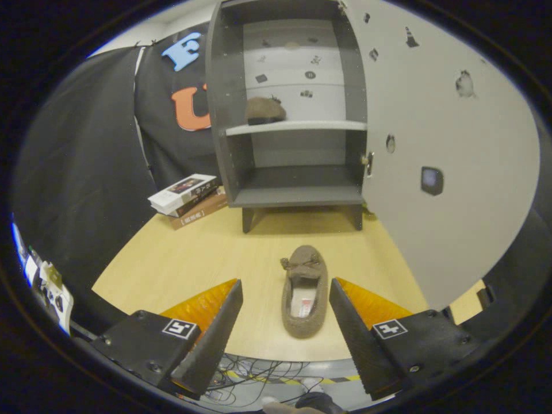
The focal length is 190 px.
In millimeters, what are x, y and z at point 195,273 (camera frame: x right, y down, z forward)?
(-82, 76, 167)

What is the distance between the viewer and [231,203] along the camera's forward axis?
18.2 cm

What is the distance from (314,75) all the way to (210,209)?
265 mm

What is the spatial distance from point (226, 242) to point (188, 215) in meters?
0.078

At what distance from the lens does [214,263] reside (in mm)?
179

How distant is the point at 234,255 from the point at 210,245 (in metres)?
0.037

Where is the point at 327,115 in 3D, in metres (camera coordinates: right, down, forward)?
(0.069, -0.144, 0.223)

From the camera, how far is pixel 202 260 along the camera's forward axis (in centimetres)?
18.4

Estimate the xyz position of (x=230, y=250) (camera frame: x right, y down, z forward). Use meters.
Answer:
(-0.050, 0.054, 0.197)

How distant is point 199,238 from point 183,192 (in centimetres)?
7.2

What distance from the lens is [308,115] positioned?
226 millimetres

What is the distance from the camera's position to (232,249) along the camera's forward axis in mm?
198

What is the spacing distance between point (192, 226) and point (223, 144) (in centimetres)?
14.1

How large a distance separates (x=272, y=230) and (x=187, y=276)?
11.4 centimetres

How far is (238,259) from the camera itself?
0.184 meters

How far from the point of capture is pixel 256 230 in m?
0.226

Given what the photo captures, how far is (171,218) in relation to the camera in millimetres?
229

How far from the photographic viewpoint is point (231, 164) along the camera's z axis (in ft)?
0.583
